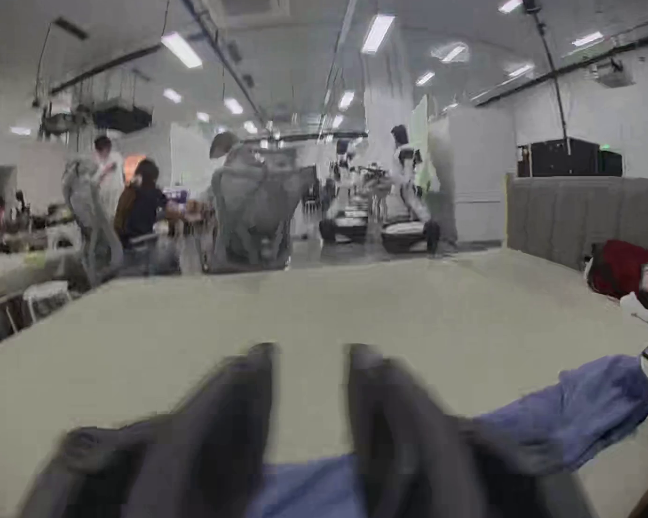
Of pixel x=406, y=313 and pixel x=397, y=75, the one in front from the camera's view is pixel x=406, y=313.
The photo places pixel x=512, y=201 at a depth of 109 cm.
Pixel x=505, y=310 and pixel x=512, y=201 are 78 cm apart.
